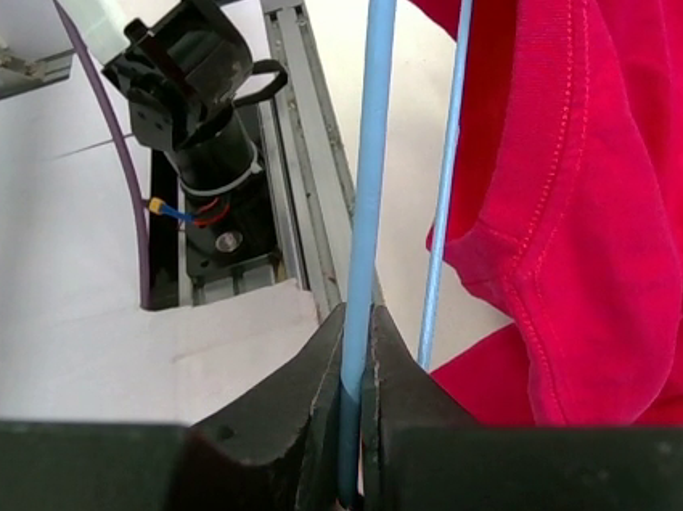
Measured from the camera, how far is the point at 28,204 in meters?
0.58

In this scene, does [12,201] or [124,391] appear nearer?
[124,391]

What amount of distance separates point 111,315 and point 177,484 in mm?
460

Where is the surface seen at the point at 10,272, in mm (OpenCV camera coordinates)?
(-267, 14, 527)

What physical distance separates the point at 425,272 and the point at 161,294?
0.630 ft

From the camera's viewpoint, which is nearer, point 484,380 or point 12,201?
point 484,380

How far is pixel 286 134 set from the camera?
560 mm

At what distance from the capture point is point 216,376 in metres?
0.41

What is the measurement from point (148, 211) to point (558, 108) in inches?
16.07

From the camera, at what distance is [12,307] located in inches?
19.66

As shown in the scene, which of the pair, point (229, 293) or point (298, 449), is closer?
point (298, 449)

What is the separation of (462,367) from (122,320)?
0.816 feet

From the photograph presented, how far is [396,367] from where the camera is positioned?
0.336 feet

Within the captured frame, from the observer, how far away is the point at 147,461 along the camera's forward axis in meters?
0.03

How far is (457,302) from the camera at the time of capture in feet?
1.29

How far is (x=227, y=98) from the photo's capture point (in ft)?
1.45

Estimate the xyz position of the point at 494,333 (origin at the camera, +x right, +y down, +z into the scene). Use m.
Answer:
(0.089, 0.045, 0.363)

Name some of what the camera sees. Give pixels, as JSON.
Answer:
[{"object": "hanger", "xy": [375, 97]}, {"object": "t-shirt", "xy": [645, 145]}]
